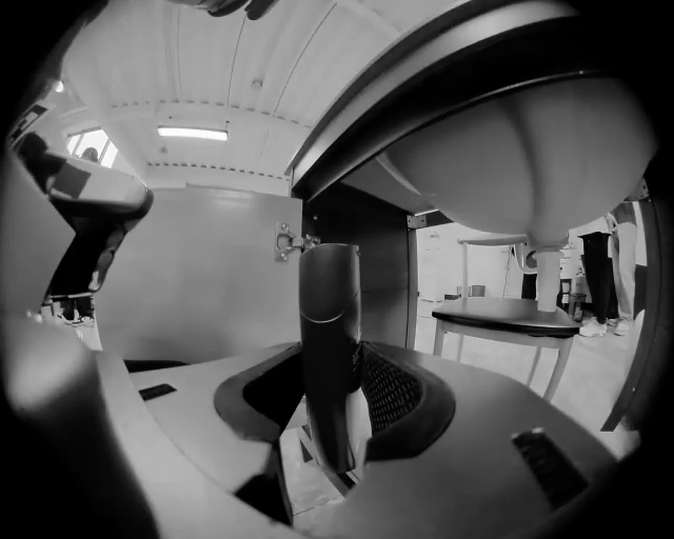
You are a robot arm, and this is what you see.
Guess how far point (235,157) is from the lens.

about 2.578 m

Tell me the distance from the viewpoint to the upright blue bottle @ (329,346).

about 0.080 m

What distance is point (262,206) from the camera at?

about 0.224 m

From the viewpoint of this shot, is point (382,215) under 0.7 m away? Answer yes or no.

yes

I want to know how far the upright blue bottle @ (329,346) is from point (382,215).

about 0.431 m

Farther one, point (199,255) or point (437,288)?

point (437,288)

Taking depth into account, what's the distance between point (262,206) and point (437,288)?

about 2.706 m

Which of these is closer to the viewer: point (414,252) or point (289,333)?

point (289,333)

